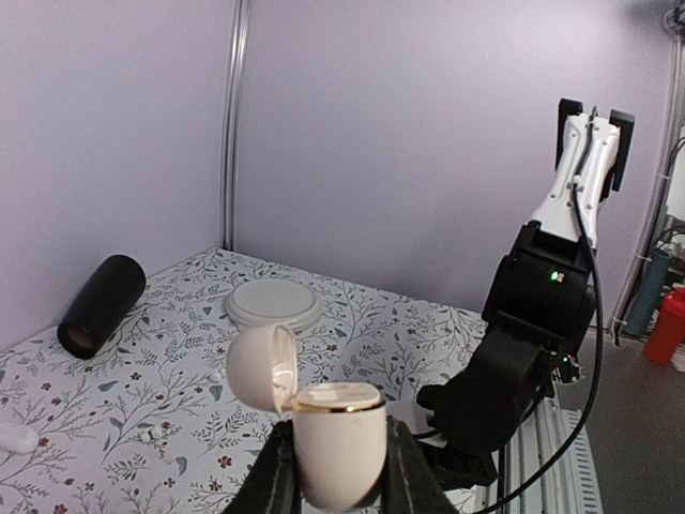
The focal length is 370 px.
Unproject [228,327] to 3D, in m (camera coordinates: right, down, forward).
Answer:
(-0.193, 0.130, 0.607)

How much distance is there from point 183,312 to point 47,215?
0.30 meters

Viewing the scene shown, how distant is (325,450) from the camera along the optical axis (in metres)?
0.07

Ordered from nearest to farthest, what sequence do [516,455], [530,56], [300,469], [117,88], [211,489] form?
[300,469], [211,489], [516,455], [117,88], [530,56]

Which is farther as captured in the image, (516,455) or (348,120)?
(348,120)

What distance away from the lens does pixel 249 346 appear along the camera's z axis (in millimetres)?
84

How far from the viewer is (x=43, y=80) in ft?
1.30

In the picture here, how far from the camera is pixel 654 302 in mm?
622

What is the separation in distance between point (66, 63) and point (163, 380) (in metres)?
0.53

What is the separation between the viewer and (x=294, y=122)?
83.1cm

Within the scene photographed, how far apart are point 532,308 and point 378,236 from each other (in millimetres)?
599

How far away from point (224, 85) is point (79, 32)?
43.3 cm

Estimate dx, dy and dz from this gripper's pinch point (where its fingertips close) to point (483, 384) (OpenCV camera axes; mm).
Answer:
(87, 29, 106)

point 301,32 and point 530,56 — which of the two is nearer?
point 530,56

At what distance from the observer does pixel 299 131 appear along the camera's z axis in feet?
2.73

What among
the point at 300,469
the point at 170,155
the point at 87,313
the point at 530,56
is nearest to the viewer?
the point at 300,469

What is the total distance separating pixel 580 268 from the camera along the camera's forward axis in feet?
0.77

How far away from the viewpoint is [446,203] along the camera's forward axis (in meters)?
0.76

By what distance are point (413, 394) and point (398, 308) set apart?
0.26 m

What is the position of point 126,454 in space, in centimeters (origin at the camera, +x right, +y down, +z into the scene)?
(-24.2, 23.0, 32.3)

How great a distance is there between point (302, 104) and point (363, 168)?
21.4 centimetres

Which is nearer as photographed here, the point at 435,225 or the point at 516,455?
the point at 516,455

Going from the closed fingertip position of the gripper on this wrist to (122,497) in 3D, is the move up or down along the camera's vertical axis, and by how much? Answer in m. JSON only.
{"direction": "down", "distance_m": 0.200}

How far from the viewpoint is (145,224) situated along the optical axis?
700 millimetres

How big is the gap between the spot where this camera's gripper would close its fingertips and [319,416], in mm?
29

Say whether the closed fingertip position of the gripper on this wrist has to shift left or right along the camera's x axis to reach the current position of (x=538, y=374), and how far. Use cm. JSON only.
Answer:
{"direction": "right", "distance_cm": 14.4}

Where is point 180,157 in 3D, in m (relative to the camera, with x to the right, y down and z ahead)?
(-0.361, -0.214, 0.758)
